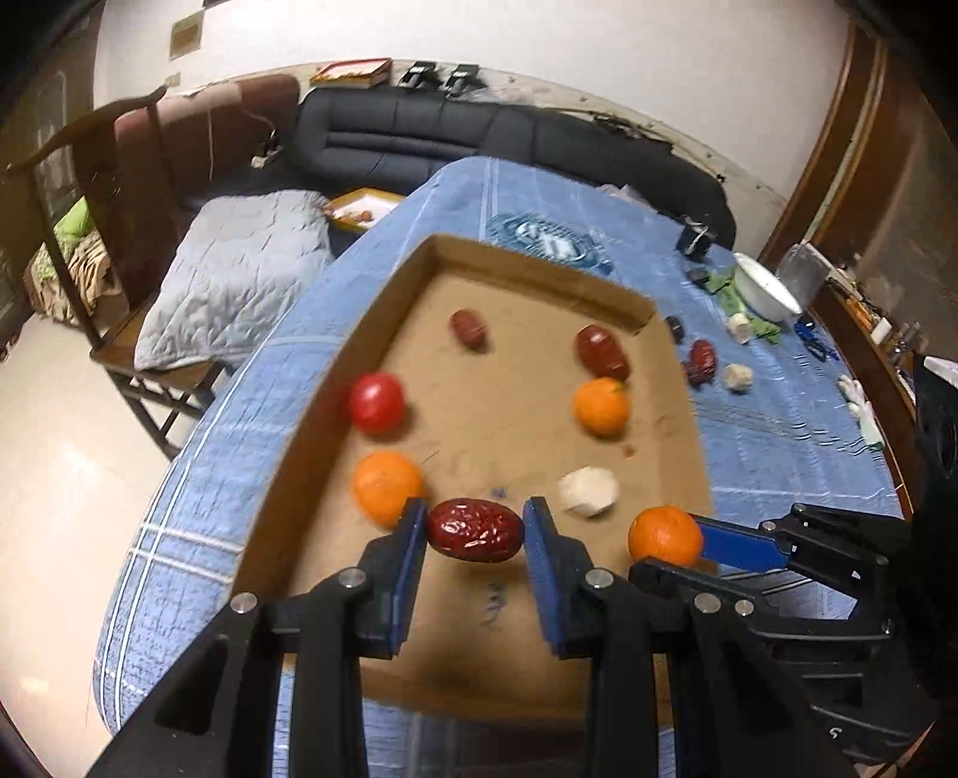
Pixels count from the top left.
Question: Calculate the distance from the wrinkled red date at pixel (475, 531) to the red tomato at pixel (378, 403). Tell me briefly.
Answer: Approximately 9.1 cm.

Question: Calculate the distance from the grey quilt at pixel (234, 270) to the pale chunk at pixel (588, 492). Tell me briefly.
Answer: Approximately 65.4 cm.

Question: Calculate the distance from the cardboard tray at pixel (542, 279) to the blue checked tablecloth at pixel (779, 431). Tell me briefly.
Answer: Approximately 28.6 cm.

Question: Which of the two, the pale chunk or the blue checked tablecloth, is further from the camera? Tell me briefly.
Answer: Probably the blue checked tablecloth.

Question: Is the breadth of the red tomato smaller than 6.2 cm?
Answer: Yes.

